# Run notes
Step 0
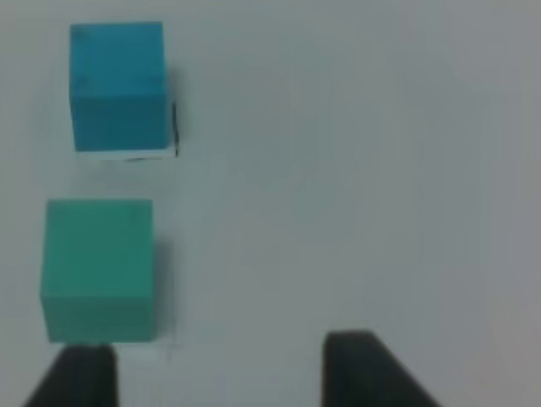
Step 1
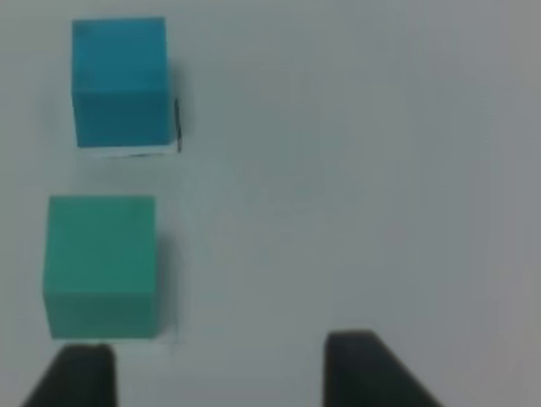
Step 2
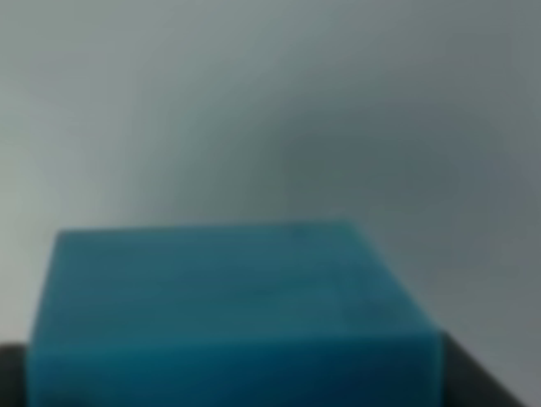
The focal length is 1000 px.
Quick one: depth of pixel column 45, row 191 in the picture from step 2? ~10.2 inches
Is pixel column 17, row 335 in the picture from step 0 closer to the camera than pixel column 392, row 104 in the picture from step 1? Yes
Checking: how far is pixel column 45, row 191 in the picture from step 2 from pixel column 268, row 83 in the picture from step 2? ~2.6 inches
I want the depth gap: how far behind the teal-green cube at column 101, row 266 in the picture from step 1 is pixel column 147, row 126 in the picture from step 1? ~2.5 inches
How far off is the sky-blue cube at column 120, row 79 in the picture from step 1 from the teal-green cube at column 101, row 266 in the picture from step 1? ~3.4 inches
